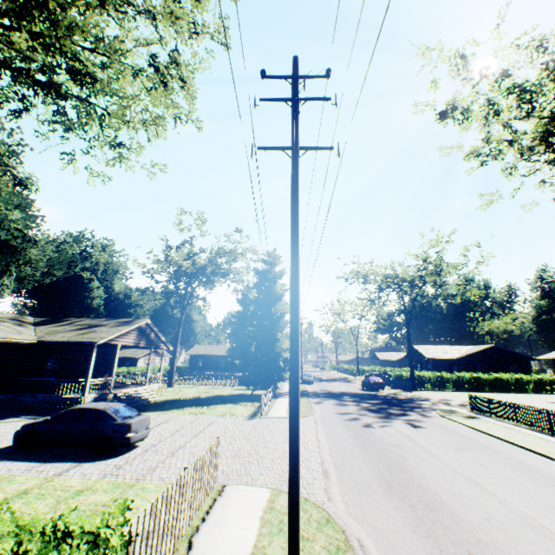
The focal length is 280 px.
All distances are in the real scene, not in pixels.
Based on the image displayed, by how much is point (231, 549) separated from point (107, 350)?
26937mm

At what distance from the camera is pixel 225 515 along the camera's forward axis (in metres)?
6.35

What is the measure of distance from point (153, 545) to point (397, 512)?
5.67 meters

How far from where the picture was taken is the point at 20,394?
18062mm

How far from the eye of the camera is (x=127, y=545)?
10.7 feet

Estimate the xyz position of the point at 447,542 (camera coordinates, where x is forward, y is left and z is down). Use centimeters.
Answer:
(573, -350, 547)

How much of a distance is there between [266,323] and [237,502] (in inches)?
940

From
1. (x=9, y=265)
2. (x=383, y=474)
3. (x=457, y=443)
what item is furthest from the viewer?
(x=9, y=265)

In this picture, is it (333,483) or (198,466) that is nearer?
(198,466)

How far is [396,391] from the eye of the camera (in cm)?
3481

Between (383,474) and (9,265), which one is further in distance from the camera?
(9,265)

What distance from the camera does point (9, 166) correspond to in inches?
1198

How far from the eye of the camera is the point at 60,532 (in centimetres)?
306

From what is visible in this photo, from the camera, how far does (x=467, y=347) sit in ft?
162

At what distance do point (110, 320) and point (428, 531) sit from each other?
25.0m

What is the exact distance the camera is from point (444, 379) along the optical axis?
39062 mm

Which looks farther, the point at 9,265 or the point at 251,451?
the point at 9,265

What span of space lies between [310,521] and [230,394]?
2485cm

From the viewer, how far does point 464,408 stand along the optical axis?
23016 millimetres

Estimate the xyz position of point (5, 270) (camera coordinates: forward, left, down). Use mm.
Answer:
(26156, 25625, -613)

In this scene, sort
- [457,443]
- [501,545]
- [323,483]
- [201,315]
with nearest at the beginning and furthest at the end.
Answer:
[501,545]
[323,483]
[457,443]
[201,315]

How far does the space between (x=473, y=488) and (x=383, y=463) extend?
2.75 meters

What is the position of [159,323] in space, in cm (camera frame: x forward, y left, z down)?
(7206, 3074, 1205)
